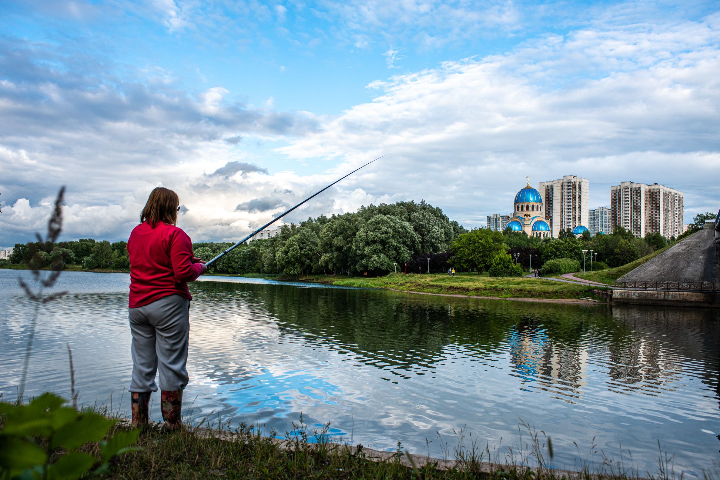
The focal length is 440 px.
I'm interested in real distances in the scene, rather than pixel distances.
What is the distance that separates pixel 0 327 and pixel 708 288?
45.4 metres

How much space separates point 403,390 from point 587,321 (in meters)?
18.4

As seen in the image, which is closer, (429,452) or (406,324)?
(429,452)

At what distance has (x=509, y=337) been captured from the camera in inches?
698

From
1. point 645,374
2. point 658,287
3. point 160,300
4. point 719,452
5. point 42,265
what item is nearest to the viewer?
point 42,265

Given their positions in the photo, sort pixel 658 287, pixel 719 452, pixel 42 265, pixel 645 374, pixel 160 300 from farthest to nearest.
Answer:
pixel 658 287 → pixel 645 374 → pixel 719 452 → pixel 160 300 → pixel 42 265

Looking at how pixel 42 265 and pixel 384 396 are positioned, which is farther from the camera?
pixel 384 396

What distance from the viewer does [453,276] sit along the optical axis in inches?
2248

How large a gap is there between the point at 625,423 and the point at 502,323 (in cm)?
1467

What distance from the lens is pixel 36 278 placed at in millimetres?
3404

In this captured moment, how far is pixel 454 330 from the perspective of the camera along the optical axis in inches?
766

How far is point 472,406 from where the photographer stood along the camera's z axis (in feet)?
27.7

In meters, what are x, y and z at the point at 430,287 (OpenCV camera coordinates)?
(7.97, 5.38, 50.16)

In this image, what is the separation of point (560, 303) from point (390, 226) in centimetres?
3544

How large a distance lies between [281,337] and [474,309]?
58.1 feet

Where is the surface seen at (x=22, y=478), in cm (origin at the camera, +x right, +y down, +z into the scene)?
(-104, 73, 134)

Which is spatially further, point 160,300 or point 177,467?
point 160,300

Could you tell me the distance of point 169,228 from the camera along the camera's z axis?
4.85 m

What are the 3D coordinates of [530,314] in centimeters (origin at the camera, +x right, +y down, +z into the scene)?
(1067, 465, 2768)

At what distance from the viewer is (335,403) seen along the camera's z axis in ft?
27.4

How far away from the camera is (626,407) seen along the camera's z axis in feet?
28.7

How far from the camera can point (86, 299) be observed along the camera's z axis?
94.0ft

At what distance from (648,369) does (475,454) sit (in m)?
9.72
